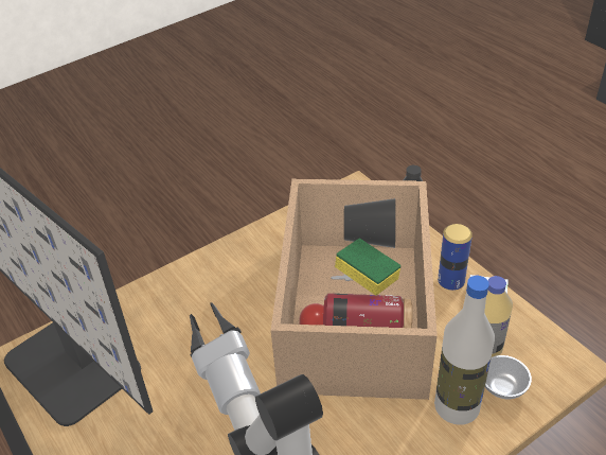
What distance separates the sponge at column 368, row 266 from the monitor at column 60, row 293 in m? Return JSON. Answer: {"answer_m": 0.5}
Tell me how much more distant pixel column 443, row 208 is than the can at column 455, row 257. Use m. Return JSON. Answer: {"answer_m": 1.4}
What's the z-distance of the monitor at column 60, row 293 from the camera in m? Return JSON. Answer: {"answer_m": 1.1}
